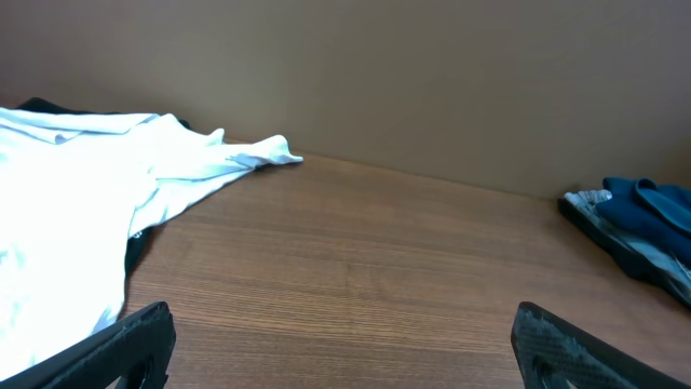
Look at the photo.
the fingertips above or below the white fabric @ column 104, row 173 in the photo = below
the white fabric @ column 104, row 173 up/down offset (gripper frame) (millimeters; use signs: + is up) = -78
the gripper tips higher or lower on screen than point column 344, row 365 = higher
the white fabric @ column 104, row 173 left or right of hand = left
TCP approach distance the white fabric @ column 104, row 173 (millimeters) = 291
